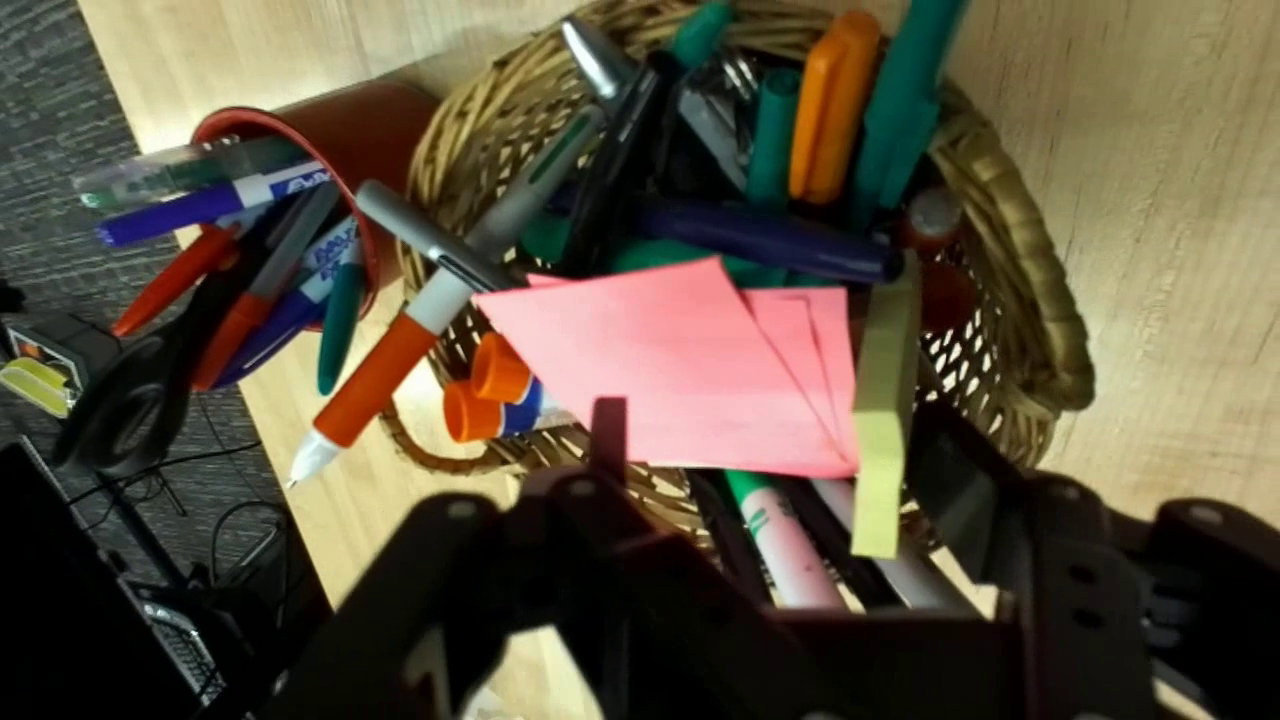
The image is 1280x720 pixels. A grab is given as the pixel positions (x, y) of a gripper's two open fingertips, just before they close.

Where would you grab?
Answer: [[808, 420], [970, 432]]

